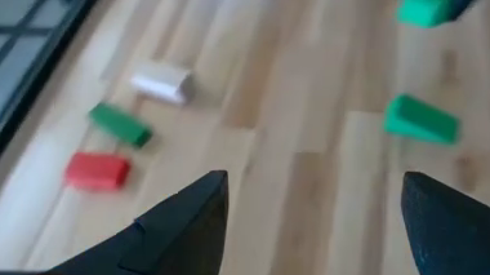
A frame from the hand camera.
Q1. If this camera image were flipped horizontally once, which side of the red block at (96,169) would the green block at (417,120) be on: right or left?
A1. Left

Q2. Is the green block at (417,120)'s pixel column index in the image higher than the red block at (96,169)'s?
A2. Yes

